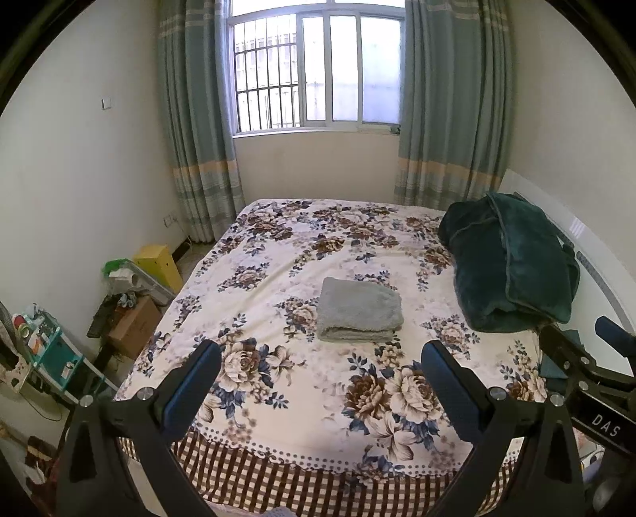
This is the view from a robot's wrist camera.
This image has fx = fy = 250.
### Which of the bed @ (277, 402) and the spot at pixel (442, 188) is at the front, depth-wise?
It's the bed @ (277, 402).

